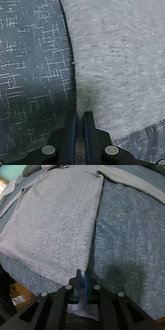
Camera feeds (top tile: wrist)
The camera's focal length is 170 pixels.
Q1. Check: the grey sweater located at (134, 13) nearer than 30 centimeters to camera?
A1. yes

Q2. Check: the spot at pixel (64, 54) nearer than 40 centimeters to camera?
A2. yes

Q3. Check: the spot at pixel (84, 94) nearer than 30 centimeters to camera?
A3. yes

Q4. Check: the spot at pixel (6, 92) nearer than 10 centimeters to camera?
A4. no

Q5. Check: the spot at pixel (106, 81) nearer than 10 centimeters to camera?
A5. no

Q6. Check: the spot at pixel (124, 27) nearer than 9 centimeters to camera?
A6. no

